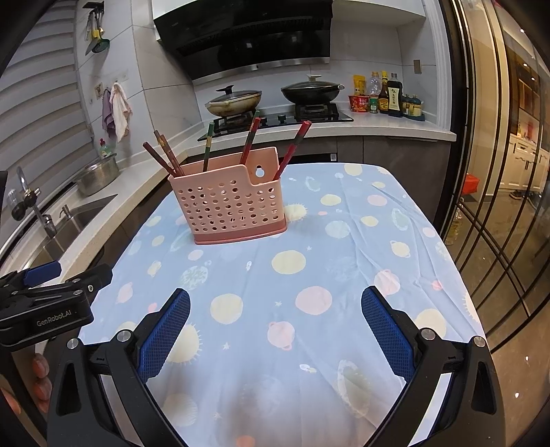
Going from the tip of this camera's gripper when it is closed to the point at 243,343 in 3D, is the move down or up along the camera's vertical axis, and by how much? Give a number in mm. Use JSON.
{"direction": "down", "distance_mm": 103}

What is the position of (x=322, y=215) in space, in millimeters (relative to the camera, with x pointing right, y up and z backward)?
(93, 31, -418)

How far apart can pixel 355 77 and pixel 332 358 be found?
1.47 m

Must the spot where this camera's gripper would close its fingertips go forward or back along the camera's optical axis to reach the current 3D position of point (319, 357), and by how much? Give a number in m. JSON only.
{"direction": "forward", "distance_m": 0.083}

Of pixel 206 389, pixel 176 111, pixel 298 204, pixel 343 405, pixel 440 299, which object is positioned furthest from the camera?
pixel 176 111

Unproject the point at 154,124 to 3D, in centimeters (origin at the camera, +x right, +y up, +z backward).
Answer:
(-58.5, 51.4, -81.0)

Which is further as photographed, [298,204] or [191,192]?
[298,204]

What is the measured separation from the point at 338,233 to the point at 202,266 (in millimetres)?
246

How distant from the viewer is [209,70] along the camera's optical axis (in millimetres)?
1013

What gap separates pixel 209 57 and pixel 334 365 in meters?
1.47

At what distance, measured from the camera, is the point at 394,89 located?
0.85 metres

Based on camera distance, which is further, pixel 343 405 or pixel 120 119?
pixel 120 119

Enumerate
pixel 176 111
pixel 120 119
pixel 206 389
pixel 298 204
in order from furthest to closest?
pixel 176 111 > pixel 120 119 > pixel 298 204 > pixel 206 389

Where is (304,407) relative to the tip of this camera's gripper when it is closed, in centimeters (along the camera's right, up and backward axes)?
(2.8, -15.0, -3.7)

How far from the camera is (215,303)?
11.42 inches

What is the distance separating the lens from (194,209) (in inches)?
13.95

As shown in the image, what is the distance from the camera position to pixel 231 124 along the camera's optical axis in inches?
40.87

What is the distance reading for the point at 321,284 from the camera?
11.52 inches

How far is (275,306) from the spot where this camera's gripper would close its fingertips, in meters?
0.16

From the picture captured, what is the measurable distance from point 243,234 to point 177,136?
94.4 cm

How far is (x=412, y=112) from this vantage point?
886mm

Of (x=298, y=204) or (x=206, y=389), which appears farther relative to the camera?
(x=298, y=204)

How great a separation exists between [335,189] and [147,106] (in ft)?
3.02

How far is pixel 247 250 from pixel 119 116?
0.97 meters

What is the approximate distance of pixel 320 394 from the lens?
176 mm

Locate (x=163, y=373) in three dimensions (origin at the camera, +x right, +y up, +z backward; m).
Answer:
(-0.148, -0.187, -0.203)

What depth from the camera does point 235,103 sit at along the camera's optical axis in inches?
35.99
